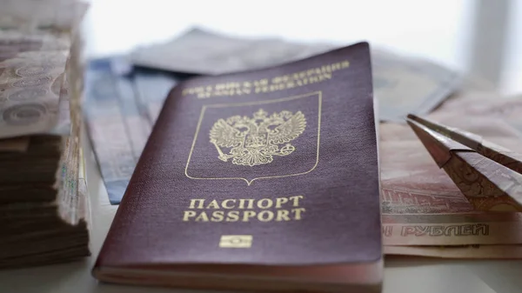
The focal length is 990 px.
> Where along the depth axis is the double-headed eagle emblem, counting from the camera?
Estimated at 378 millimeters.
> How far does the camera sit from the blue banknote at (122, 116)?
Roughly 442 millimeters.
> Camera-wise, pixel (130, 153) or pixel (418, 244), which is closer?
Pixel (418, 244) is nearer the lens.
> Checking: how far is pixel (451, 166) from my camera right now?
Somewhere near 356 millimeters.
